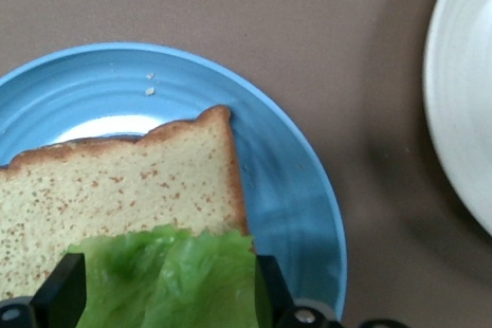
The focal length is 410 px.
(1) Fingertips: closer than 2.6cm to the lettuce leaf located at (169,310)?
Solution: yep
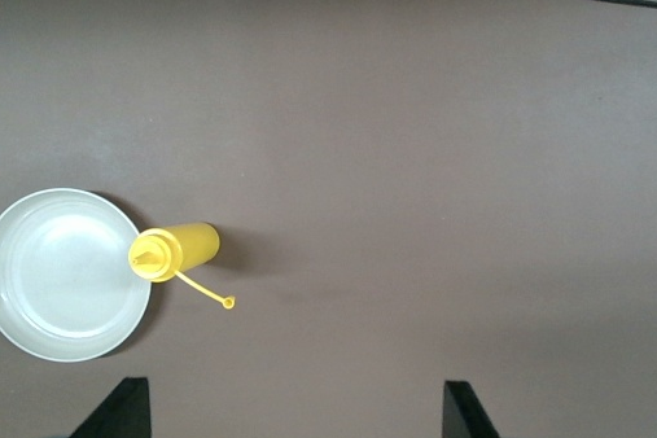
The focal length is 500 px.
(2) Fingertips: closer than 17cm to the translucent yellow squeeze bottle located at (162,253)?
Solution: nope
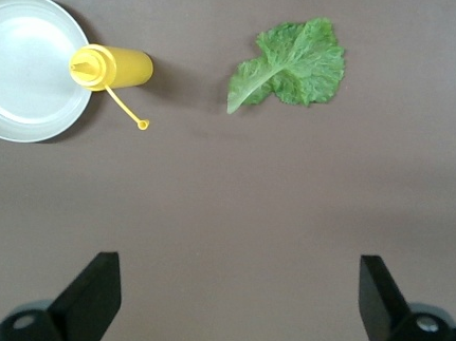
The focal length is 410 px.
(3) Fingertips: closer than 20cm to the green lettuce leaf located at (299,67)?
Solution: nope
